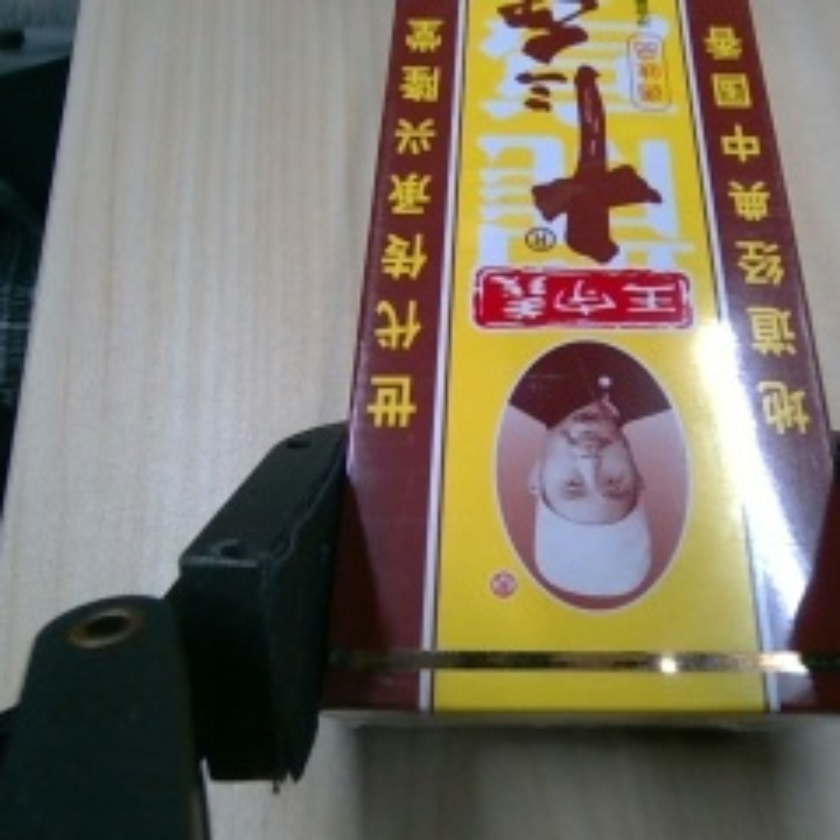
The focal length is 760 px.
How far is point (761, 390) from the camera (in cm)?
8.5
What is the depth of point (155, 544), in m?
0.112
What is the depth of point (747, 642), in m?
0.073
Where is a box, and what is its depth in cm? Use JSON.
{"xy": [596, 565], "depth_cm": 7.6}
